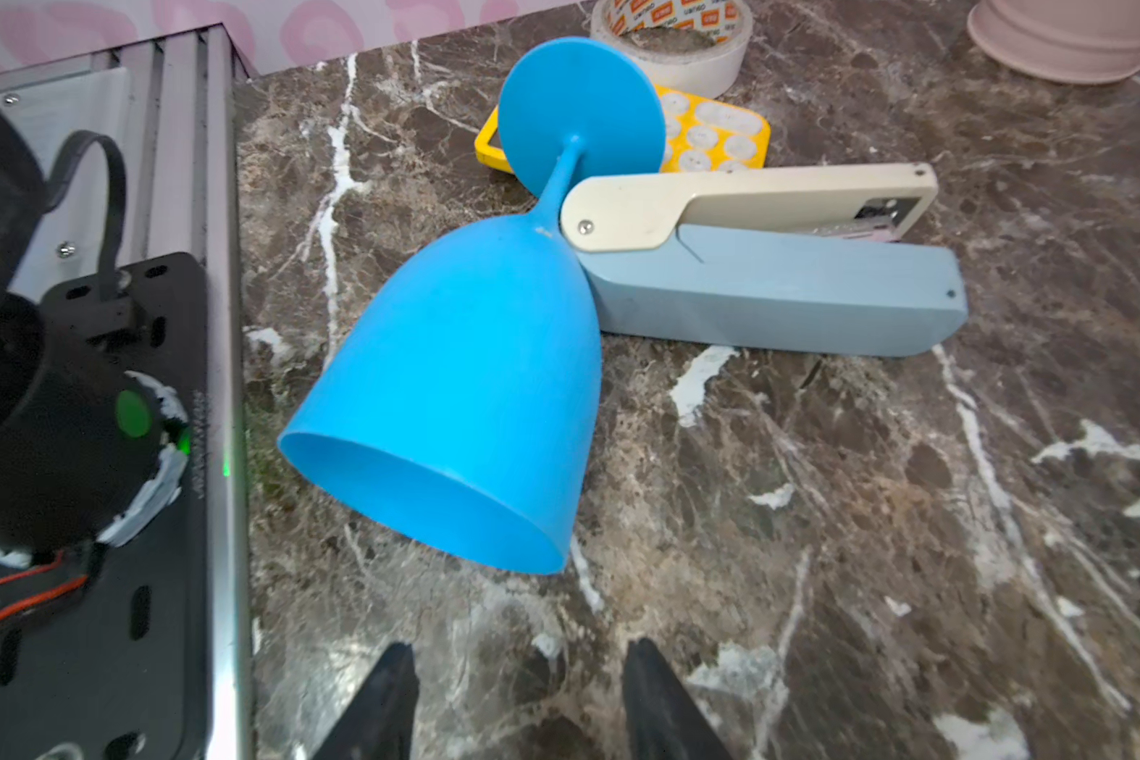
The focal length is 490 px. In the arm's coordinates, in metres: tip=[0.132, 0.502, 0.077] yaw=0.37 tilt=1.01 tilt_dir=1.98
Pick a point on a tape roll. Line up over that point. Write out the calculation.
Tape roll: at (701, 6)
Spot straight below the gripper: (528, 683)
Gap right in the picture ≈ 0.111 m
Gap up in the picture ≈ 0.343 m
Picture right, in the arm's axes = (cos(yaw), sin(yaw)) = (cos(0.37), sin(0.37)) = (0.932, 0.362)
Picture up, in the arm's axes = (-sin(yaw), cos(yaw)) = (-0.362, 0.932)
Move = gap right * picture right + gap up * picture up = 0.111 * (0.932, 0.362) + 0.343 * (-0.362, 0.932) = (-0.021, 0.360) m
New position = tip + move = (0.132, 0.502) + (-0.021, 0.360) = (0.111, 0.862) m
Distance to move = sqrt((-0.021)^2 + 0.360^2) = 0.361 m
Already lined up (within 0.02 m)? 0.361 >= 0.02, so no
